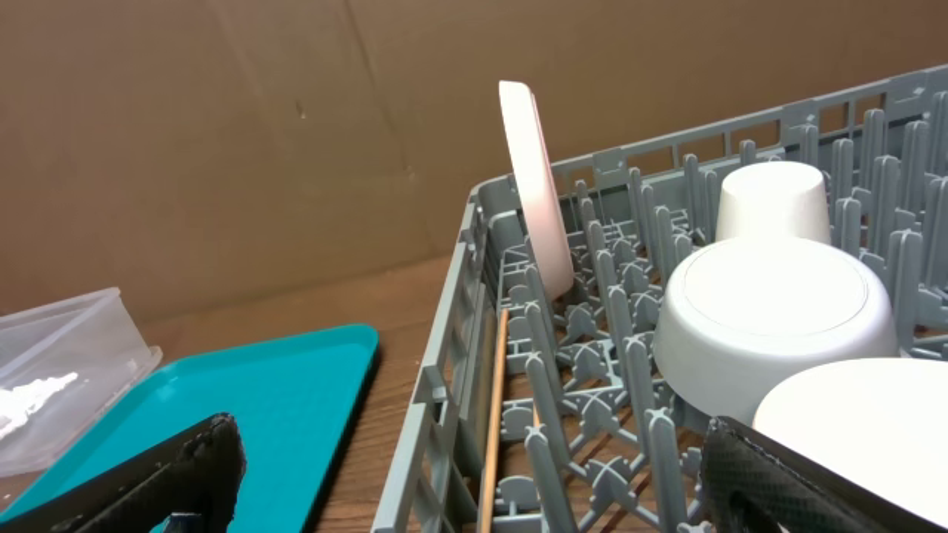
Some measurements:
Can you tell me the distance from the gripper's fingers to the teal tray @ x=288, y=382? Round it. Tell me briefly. approx 43 centimeters
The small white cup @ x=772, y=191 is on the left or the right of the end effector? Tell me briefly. Right for the small white cup @ x=772, y=191.
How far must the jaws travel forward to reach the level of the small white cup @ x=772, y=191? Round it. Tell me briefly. About 22 centimeters, forward only.
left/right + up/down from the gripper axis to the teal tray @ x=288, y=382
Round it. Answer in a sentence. Shift 18 centimeters left and 23 centimeters down.
